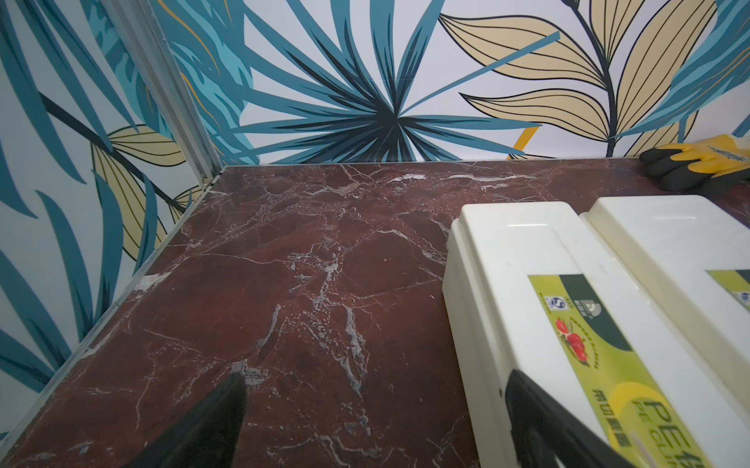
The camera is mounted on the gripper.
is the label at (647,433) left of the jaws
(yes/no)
no
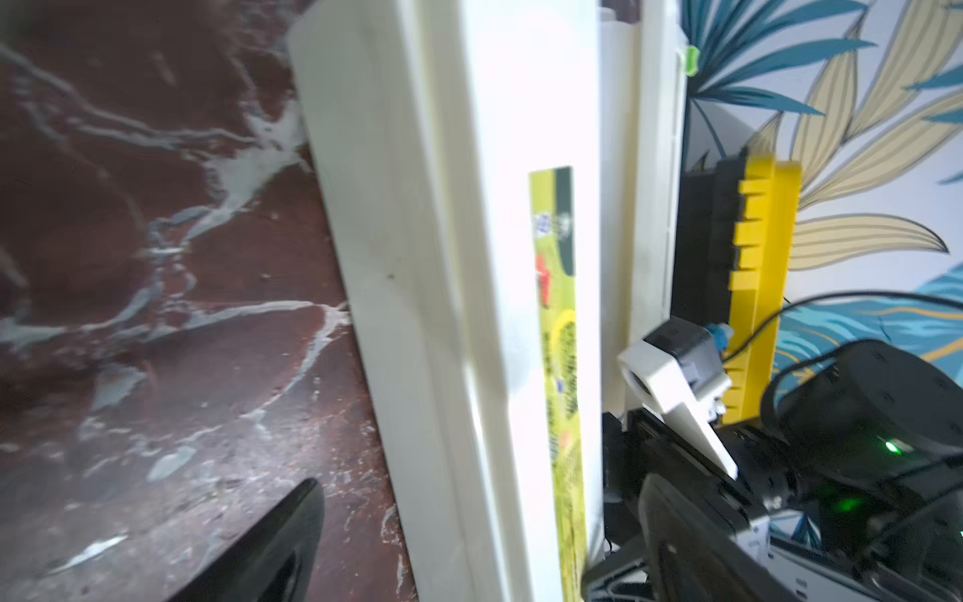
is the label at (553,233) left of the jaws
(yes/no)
no
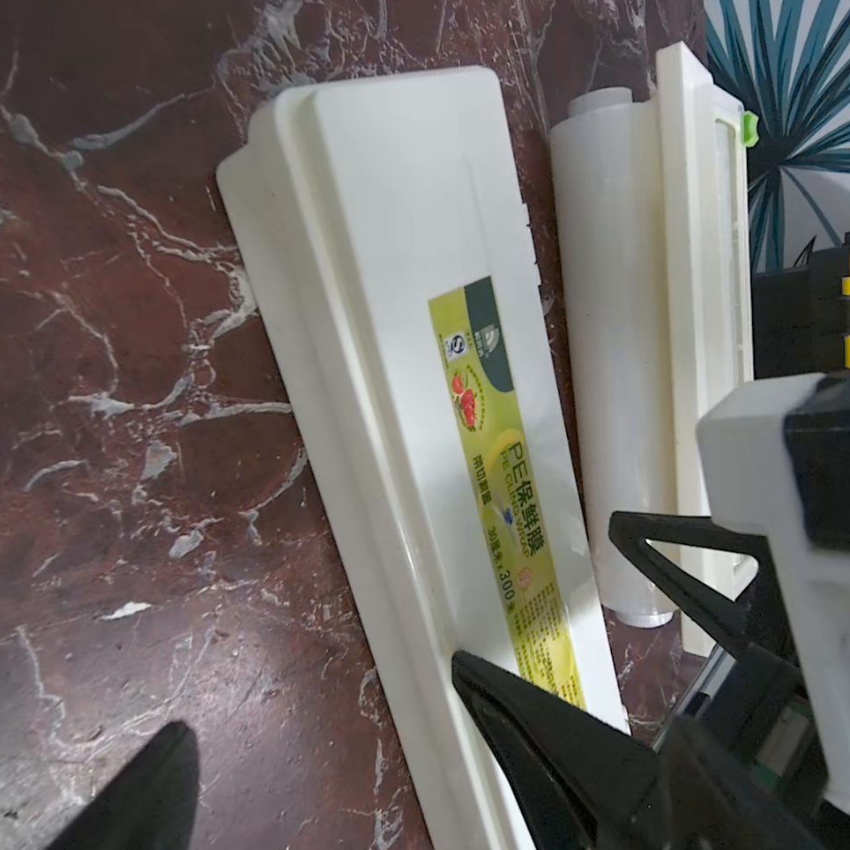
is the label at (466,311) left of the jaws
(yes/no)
no
